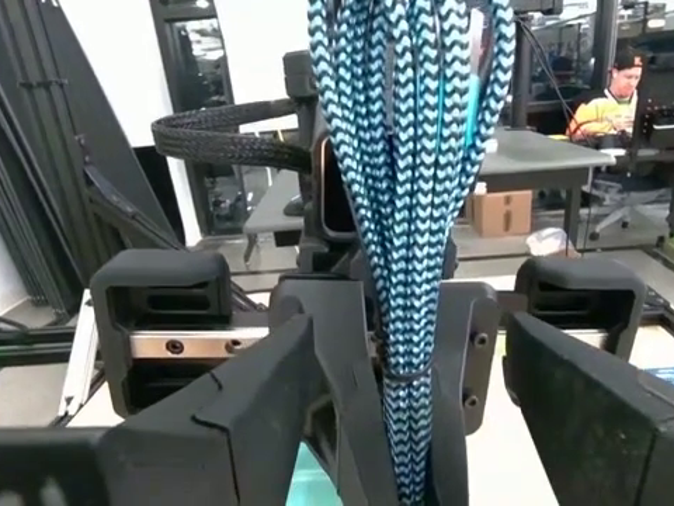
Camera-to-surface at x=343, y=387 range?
12.1 cm

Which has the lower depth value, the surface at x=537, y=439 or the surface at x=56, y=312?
The surface at x=537, y=439

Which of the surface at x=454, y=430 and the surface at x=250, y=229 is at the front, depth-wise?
The surface at x=454, y=430

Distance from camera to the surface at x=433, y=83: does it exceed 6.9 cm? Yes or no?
Yes

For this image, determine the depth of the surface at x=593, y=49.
299.2 cm

